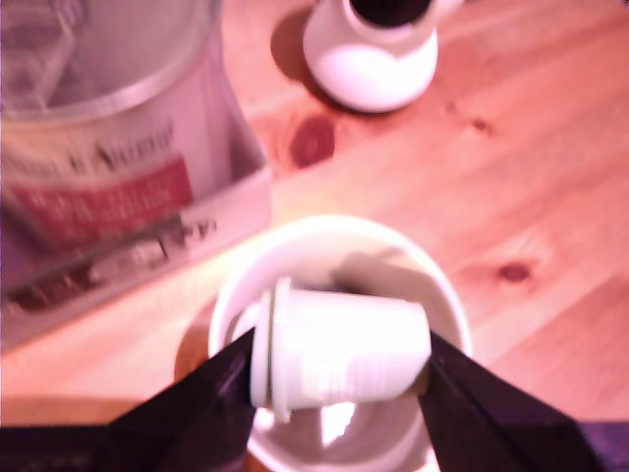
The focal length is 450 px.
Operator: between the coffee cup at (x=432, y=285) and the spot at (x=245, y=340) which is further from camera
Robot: The coffee cup at (x=432, y=285)
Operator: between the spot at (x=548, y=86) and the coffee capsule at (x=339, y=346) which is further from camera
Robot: The spot at (x=548, y=86)
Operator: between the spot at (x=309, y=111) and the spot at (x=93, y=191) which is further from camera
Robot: The spot at (x=309, y=111)
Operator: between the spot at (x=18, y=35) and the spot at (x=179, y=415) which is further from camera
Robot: The spot at (x=18, y=35)
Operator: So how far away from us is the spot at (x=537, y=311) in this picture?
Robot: 0.232 metres
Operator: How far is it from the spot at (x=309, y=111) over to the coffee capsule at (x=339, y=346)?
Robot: 0.198 metres
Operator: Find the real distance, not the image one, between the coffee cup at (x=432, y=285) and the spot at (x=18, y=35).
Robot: 0.142 metres
